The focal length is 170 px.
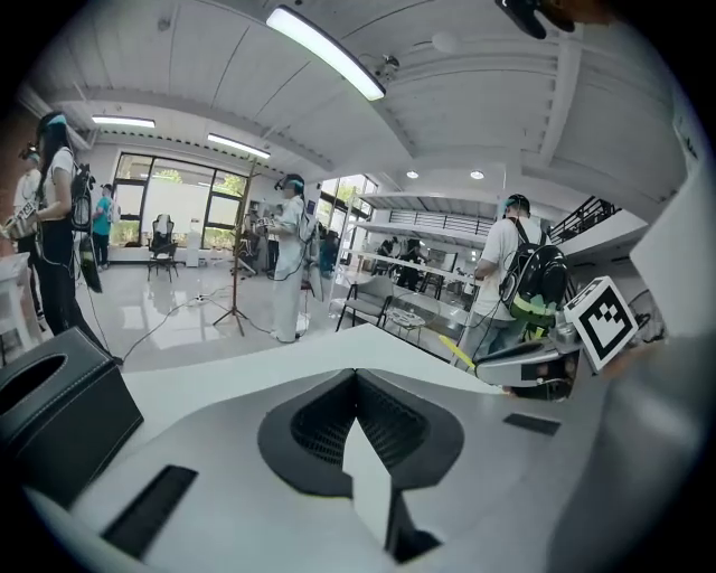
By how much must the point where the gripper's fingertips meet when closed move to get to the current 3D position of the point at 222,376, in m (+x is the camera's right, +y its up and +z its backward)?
(-0.236, -0.099, -0.114)

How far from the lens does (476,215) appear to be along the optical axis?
1.729 m

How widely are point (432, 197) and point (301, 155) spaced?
261.4 cm

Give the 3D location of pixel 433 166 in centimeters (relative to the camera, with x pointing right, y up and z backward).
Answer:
(118.6, 185.4, -209.6)

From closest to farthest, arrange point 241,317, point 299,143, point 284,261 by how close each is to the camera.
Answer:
point 284,261 < point 241,317 < point 299,143

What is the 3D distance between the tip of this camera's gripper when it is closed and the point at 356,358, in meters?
0.303

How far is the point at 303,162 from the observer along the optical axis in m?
3.246

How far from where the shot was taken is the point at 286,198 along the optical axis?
1.383 metres

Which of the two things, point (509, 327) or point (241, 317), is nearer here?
point (509, 327)

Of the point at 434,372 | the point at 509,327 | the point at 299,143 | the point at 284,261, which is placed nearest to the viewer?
the point at 434,372

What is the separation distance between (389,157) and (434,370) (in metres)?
3.089

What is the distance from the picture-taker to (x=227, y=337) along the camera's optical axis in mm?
1348

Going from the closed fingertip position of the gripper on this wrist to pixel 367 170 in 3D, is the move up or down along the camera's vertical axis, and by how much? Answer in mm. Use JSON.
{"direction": "up", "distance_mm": 2292}

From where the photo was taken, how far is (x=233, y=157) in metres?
2.888

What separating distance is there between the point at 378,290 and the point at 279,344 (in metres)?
1.231

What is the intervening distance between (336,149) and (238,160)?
2560mm

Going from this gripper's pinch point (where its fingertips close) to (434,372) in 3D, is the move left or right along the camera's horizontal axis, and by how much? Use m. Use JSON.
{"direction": "right", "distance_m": 0.193}

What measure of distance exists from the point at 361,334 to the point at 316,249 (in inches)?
44.28

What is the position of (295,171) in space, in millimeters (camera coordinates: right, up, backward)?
(-1546, 3030, -3741)

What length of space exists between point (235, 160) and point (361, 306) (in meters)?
4.556

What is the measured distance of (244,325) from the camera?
1630mm

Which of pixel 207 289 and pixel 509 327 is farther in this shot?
pixel 207 289

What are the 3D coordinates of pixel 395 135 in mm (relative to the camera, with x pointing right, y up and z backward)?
(518, 1969, -1709)

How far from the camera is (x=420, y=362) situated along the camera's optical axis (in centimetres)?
41.6

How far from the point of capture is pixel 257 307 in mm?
2115

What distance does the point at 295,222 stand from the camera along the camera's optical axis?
128.9 cm

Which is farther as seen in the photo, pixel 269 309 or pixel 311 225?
pixel 269 309
